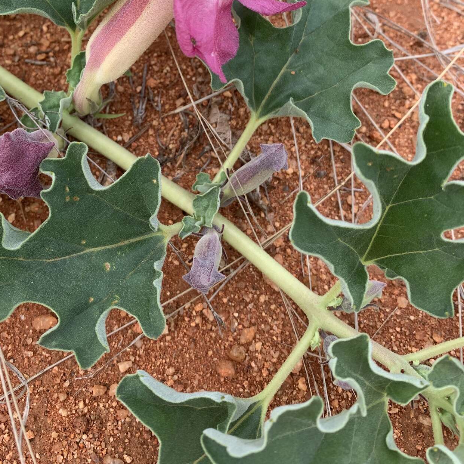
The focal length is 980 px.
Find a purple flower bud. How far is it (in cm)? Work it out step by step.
Location: (18, 161)
Edges: (4, 194), (33, 131)
Apparent size = √((33 − 4)² + (194 − 131)²) = 69 px
Physical size ≈ 2.1 cm
Depth = focal length × physical size ÷ apparent size = 980 × 2.1 ÷ 69 = 29.8 cm
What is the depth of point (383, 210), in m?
0.275
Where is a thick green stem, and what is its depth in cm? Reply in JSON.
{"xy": [187, 207], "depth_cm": 32.1}
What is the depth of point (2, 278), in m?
0.286
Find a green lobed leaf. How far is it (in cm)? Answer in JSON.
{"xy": [78, 254], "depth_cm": 29.1}
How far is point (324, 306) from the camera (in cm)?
29.6
